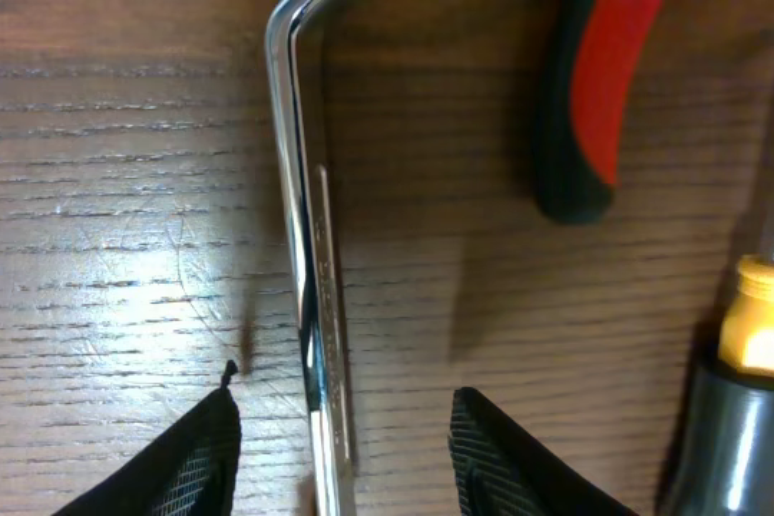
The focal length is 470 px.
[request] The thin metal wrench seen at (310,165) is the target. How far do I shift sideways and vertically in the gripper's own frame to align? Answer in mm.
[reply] 6 mm to the left, then 50 mm up
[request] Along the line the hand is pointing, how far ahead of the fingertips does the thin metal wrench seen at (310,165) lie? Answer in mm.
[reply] 14 mm
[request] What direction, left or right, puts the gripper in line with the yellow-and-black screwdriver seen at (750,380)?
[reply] Right
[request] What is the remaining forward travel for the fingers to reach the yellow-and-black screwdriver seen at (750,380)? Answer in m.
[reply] 0.006 m
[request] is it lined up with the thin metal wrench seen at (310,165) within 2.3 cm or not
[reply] Nope
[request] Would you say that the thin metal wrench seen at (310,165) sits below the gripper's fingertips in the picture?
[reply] Nope
